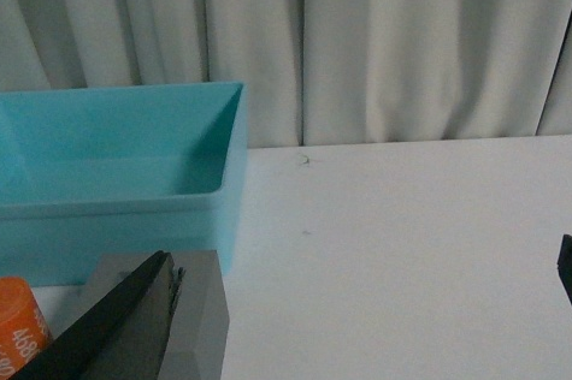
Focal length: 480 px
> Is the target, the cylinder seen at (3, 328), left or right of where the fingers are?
Left
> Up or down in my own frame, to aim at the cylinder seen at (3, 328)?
Down
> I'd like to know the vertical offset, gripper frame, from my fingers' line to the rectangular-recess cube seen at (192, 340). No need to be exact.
Down: 7 inches
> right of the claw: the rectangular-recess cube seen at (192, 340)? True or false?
False
